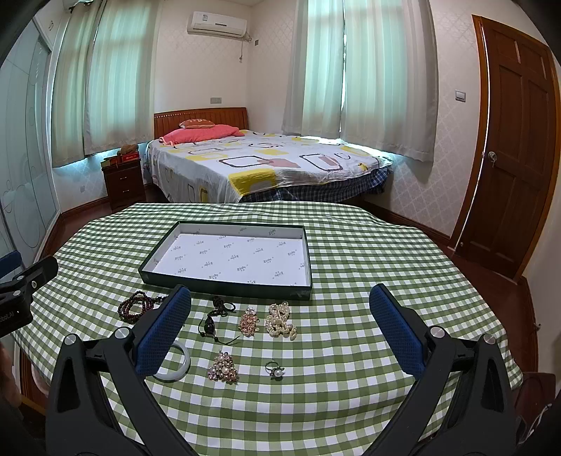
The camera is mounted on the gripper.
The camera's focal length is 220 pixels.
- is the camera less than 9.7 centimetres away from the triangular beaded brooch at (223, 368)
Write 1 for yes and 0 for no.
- 0
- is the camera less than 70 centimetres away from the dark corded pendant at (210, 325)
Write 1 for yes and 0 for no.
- 1
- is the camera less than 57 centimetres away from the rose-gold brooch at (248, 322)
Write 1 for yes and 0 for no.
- 1
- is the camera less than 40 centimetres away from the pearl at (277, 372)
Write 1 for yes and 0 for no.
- 1
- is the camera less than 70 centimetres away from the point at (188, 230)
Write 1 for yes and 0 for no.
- 1
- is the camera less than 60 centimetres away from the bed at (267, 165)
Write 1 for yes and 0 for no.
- 0
